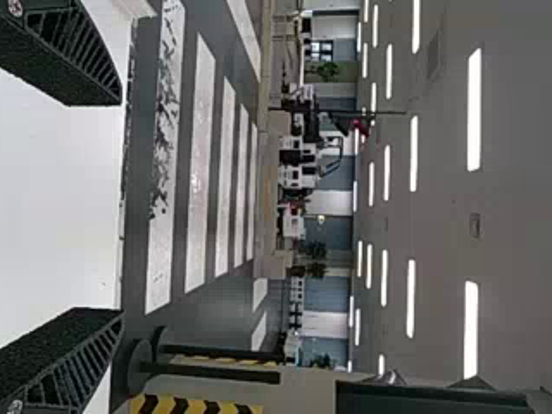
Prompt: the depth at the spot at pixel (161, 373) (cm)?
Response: approximately 220 centimetres

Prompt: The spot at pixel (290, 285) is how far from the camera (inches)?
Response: approximately 537 inches

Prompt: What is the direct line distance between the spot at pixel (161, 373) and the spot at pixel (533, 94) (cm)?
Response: approximately 334 centimetres

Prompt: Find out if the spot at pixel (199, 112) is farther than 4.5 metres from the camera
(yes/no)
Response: no

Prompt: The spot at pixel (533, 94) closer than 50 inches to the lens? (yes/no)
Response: no

